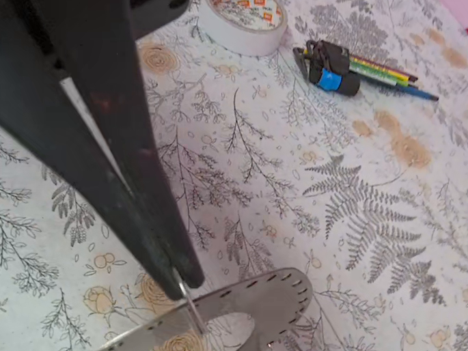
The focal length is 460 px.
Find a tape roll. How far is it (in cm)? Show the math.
Location: (242, 16)
Edge pixels: (201, 8), (285, 25)
Apparent size = sqrt((285 - 201)^2 + (25 - 8)^2) = 86 px
True size ≈ 9.0 cm
Depth = focal length * true size / apparent size = 460 * 9.0 / 86 = 48.1 cm
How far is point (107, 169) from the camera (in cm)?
10.3
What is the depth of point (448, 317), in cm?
37.1
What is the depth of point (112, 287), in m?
0.29
